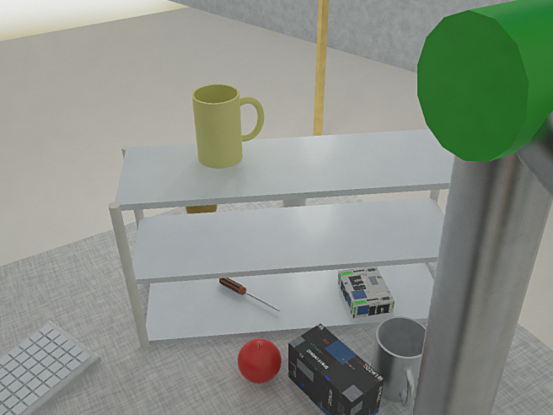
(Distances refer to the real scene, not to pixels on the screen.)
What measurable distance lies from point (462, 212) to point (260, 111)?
0.493 metres

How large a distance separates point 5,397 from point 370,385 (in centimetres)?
52.2

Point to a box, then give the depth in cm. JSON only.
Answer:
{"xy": [335, 378], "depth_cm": 74.8}

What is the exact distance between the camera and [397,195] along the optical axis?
278.3 centimetres

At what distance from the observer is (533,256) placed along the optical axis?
14.33 inches

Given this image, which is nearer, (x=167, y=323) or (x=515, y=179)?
(x=515, y=179)

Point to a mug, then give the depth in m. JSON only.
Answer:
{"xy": [222, 124], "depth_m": 0.762}

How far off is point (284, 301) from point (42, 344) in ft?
1.309

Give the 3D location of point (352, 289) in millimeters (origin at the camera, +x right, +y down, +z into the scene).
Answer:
(129, 139, 943)

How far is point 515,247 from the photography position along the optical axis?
0.349 meters

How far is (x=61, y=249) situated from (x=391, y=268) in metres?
0.639

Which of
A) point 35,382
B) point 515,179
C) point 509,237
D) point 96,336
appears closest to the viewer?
point 515,179

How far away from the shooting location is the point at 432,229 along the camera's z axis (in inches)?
35.49

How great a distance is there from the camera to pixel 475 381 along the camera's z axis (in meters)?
0.417

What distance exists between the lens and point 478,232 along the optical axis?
0.350 meters

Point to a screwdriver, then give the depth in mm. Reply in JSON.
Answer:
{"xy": [240, 289], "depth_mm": 963}

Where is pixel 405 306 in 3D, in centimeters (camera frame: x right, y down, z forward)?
(21.8, 16.9, 94.8)

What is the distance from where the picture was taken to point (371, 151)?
0.838 metres

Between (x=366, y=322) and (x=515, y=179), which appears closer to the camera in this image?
(x=515, y=179)

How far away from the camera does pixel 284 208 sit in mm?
950
